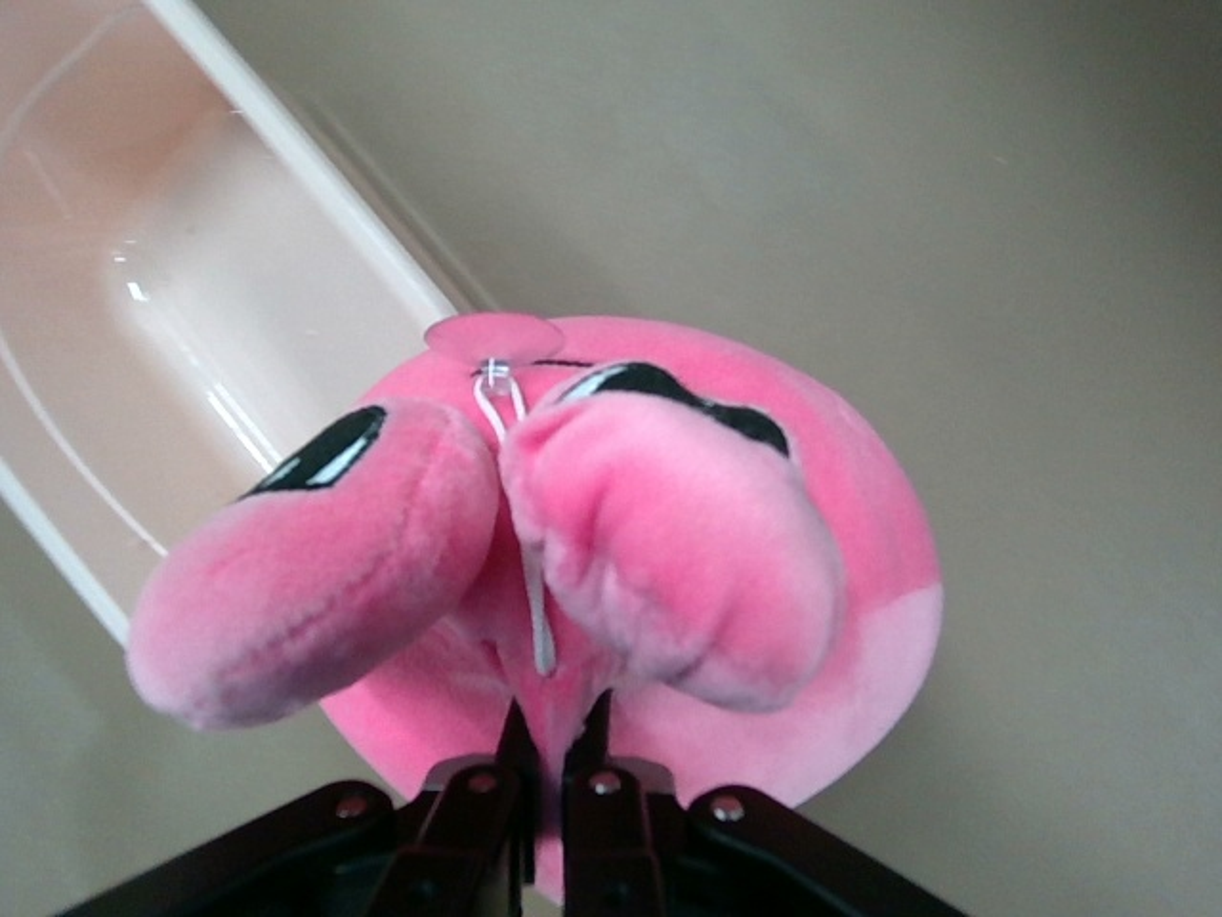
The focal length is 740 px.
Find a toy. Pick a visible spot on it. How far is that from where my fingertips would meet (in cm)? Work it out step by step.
Where the fingertips would meet: at (567, 730), depth ≈ 16.4 cm
Toy: at (566, 511), depth ≈ 11.5 cm
Ahead = object depth - fingertip depth = 11.5 - 16.4 = -4.9 cm
Right of the fingertips ≈ 0.3 cm
Down from the fingertips ≈ -5.2 cm
Distance = √(ahead² + right² + down²) = √((-4.9)² + 0.3² + (-5.2)²) = 7.2 cm
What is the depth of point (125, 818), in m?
0.546
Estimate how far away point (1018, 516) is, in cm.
39.5
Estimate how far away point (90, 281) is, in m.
0.486
